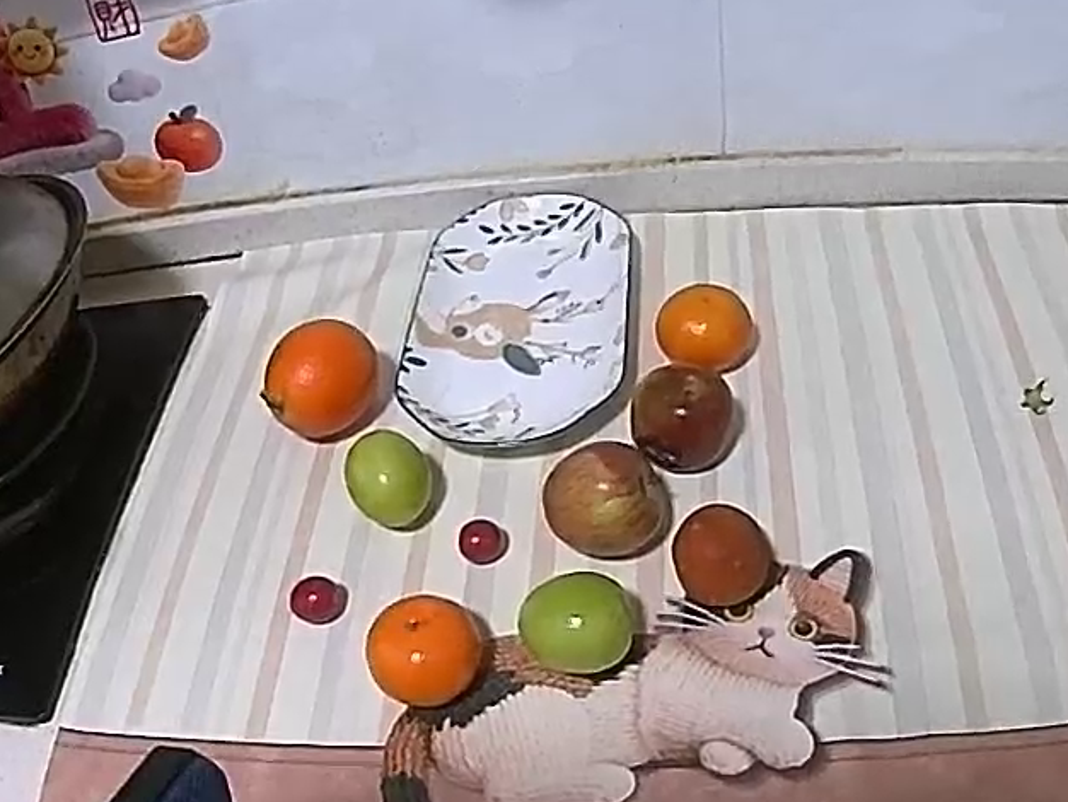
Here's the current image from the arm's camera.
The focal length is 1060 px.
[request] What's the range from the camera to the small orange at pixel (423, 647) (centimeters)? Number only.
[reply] 54.9
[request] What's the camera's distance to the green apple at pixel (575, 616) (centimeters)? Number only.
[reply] 55.9
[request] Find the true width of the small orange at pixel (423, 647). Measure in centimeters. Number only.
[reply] 6.4
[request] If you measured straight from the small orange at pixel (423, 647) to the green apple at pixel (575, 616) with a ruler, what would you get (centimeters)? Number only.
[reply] 8.3
